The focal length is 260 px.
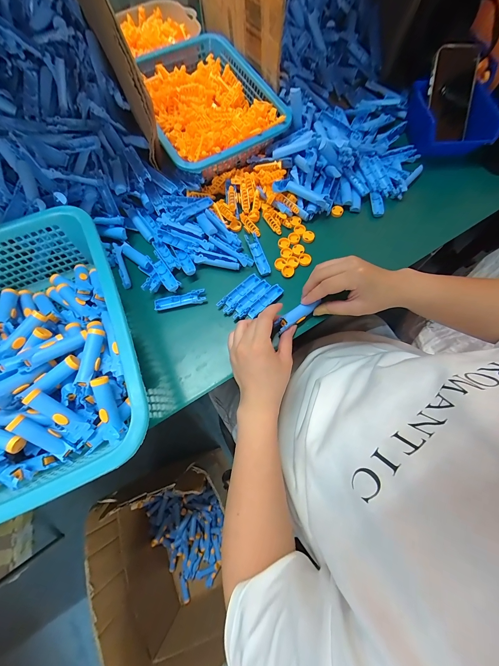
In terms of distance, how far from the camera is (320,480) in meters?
0.261

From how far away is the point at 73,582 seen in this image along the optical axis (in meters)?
0.855

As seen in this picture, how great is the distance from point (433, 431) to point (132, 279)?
433mm

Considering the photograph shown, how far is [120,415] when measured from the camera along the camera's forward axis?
0.316 m

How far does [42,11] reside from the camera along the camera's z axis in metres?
0.364

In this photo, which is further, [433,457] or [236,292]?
[236,292]

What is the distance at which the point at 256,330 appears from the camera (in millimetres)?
320

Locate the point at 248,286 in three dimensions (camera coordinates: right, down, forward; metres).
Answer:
(-0.002, -0.071, 0.404)

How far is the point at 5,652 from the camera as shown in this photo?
0.742 metres

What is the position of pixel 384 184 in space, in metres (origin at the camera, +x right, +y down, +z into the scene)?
(0.230, -0.253, 0.444)

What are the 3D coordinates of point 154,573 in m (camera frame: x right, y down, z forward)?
(-0.291, 0.729, 0.776)

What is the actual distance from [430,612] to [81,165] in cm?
61.3

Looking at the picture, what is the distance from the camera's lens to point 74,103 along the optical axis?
1.383ft

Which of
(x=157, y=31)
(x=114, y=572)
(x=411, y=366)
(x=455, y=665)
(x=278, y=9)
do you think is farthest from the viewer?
(x=114, y=572)

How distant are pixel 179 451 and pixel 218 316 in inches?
26.87

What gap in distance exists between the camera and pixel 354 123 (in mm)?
501

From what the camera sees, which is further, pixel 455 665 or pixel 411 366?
pixel 411 366

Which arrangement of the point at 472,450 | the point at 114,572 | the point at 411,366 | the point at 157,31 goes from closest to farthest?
the point at 472,450, the point at 411,366, the point at 157,31, the point at 114,572

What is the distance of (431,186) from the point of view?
0.473 m

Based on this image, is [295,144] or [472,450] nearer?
[472,450]

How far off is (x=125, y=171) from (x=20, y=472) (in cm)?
43.6

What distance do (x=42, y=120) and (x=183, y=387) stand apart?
1.515 feet

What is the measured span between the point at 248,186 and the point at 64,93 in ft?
1.034
